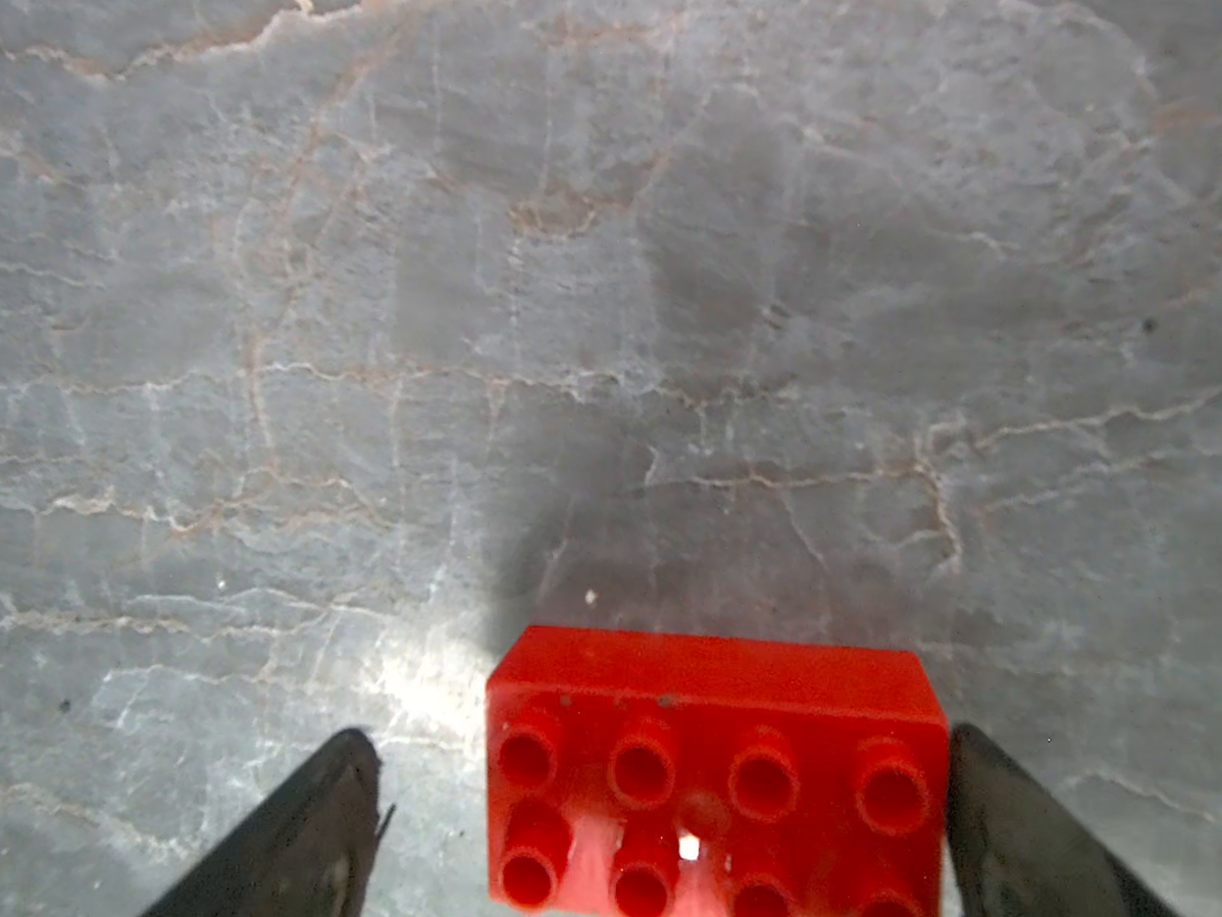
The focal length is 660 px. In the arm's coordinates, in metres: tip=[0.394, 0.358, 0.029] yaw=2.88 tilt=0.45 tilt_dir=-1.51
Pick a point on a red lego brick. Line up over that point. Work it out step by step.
Red lego brick: at (715, 785)
Where the gripper would land: (663, 759)
Error right in the picture ≈ 0.007 m
Error up in the picture ≈ 0.001 m
Picture right, in the arm's axes = (cos(yaw), sin(yaw)) = (cos(2.88), sin(2.88)) = (-0.966, 0.259)
Picture up, in the arm's axes = (-sin(yaw), cos(yaw)) = (-0.259, -0.966)
Move = error right × picture right + error up × picture up = 0.007 × (-0.966, 0.259) + 0.001 × (-0.259, -0.966) = (-0.007, 0.001) m
Target = tip + move = (0.394, 0.358) + (-0.007, 0.001) = (0.387, 0.359) m
Length of the move = √((-0.007)² + 0.001²) = 0.007 m
Lined up to begin with (within 0.02 m)? 0.007 < 0.02, so yes
